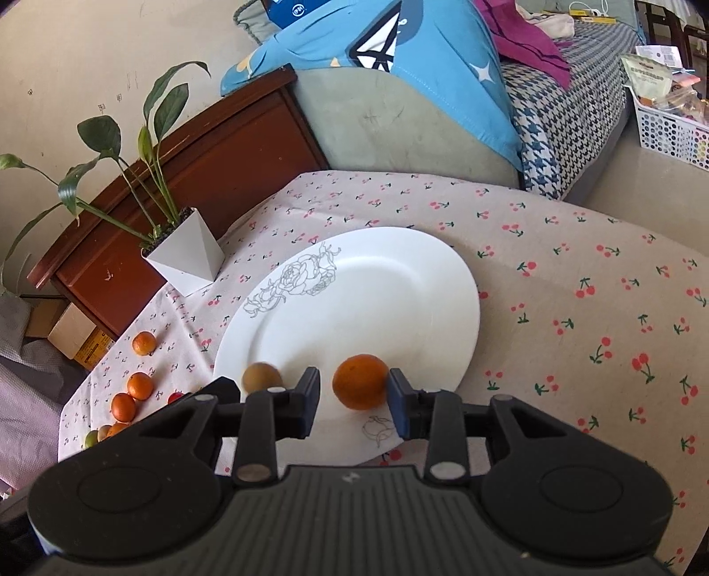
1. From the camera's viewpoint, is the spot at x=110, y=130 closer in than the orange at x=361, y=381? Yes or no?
no
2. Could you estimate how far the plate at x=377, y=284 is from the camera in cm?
Approximately 25.0 centimeters.
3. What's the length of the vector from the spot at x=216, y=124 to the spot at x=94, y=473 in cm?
Roughly 45.7 centimeters.
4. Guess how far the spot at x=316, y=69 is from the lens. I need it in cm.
37.5 centimeters from the camera.
